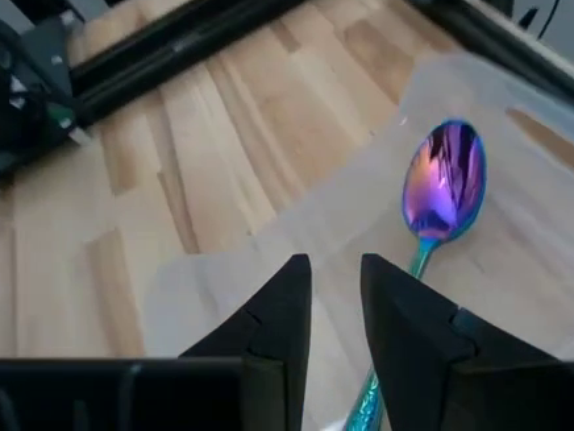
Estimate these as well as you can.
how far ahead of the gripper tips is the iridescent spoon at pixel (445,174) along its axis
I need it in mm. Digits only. 110
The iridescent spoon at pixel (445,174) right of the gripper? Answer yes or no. Yes
